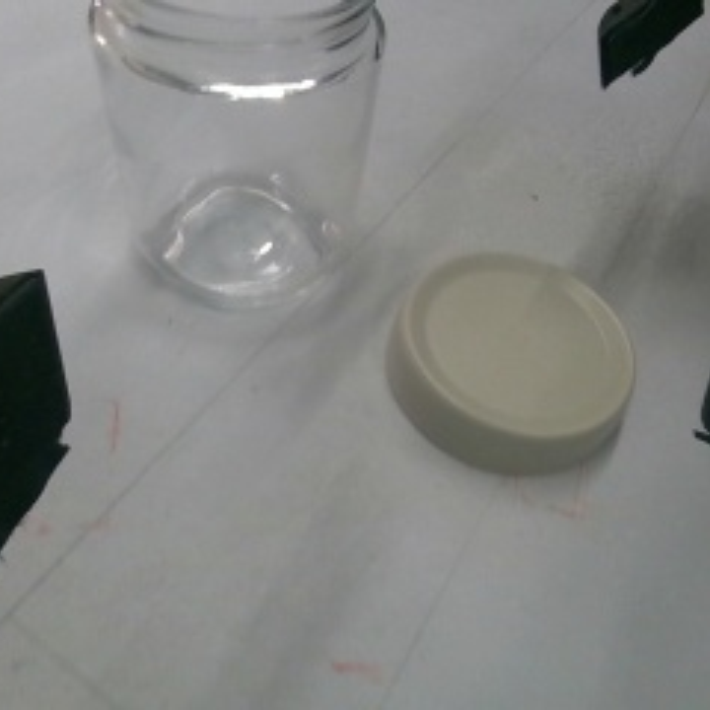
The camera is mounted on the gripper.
Question: If I drag the cream lid straight away from the jar, which way does it move in the image, right or left?
Answer: right

Question: If the photo were rotated 180 degrees, which side of the jar would the cream lid be on, left or right?
Answer: left

